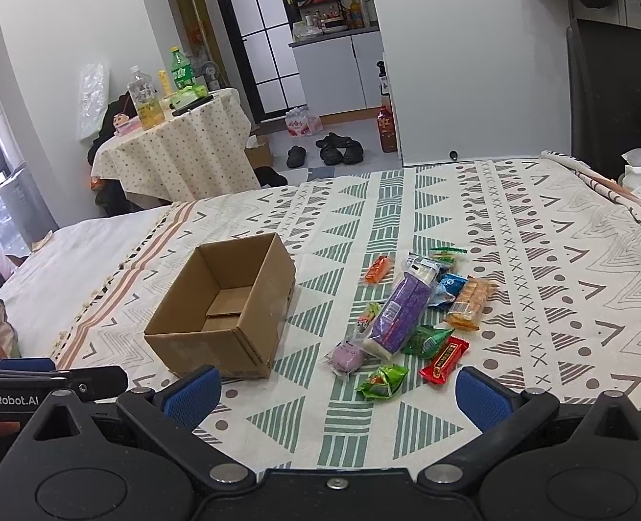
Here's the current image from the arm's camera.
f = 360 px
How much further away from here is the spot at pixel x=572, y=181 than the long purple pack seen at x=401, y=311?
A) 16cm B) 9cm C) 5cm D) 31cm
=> A
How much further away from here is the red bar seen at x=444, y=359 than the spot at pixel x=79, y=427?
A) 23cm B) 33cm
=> B
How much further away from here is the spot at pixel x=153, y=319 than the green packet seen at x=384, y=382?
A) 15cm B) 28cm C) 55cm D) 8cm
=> D
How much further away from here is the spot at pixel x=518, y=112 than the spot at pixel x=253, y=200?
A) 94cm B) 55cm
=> B
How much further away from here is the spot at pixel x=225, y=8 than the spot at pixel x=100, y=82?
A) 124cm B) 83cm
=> A
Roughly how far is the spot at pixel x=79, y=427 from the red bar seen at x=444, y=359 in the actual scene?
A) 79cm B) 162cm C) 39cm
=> C
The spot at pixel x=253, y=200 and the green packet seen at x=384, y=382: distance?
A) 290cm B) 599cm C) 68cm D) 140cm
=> C
